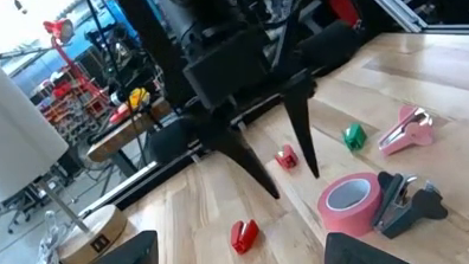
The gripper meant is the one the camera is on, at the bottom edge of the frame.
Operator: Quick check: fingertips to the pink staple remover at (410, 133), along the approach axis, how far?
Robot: 11.1 in
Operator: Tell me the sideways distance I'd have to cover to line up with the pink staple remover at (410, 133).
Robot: 7.4 in to the right
